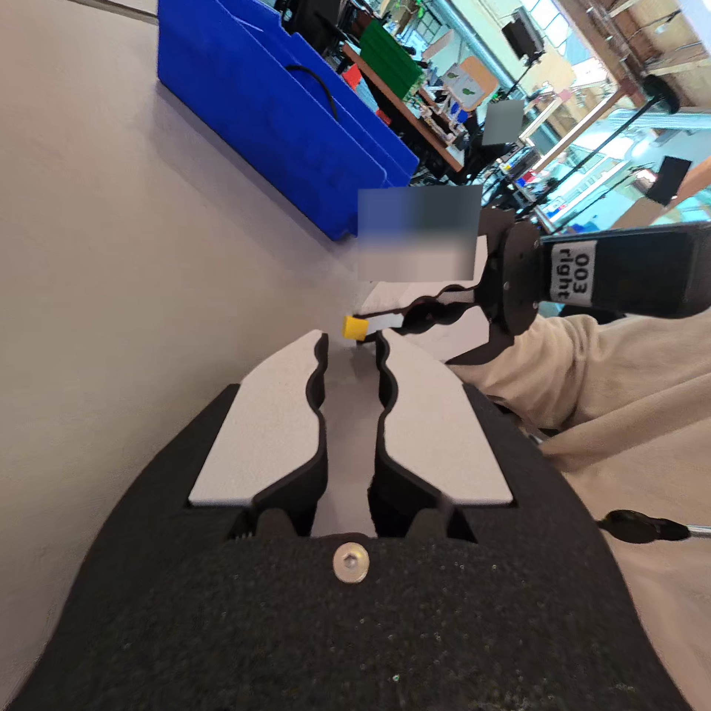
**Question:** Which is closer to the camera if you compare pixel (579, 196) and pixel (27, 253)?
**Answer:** pixel (27, 253)

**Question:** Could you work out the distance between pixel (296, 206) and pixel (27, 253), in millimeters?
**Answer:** 261 millimetres

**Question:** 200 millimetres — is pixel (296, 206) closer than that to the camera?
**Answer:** no

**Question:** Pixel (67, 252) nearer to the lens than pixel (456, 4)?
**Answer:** yes

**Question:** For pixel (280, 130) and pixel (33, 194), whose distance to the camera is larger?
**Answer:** pixel (280, 130)

